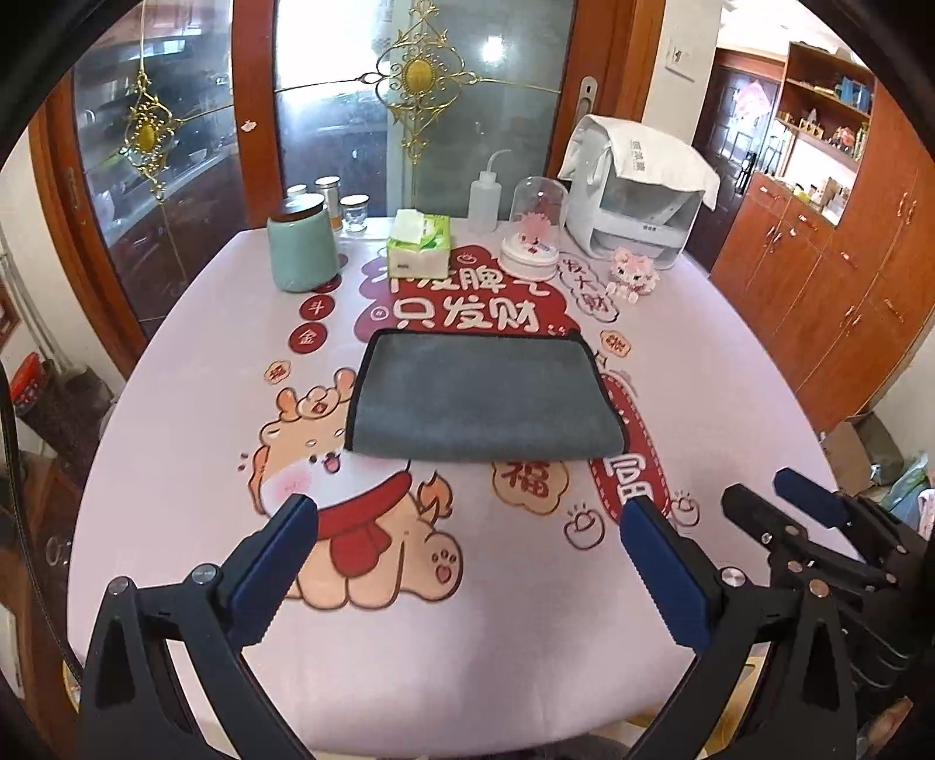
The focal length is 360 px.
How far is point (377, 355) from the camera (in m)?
0.416
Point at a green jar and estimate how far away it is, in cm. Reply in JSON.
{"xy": [301, 246], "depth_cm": 45.6}
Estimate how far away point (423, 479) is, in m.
0.341
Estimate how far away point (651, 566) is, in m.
0.086
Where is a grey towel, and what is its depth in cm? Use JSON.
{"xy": [480, 398], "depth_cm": 39.6}
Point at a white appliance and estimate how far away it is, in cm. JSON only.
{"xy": [637, 199], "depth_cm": 57.6}
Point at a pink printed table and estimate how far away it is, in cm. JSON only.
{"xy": [176, 410], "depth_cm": 35.4}
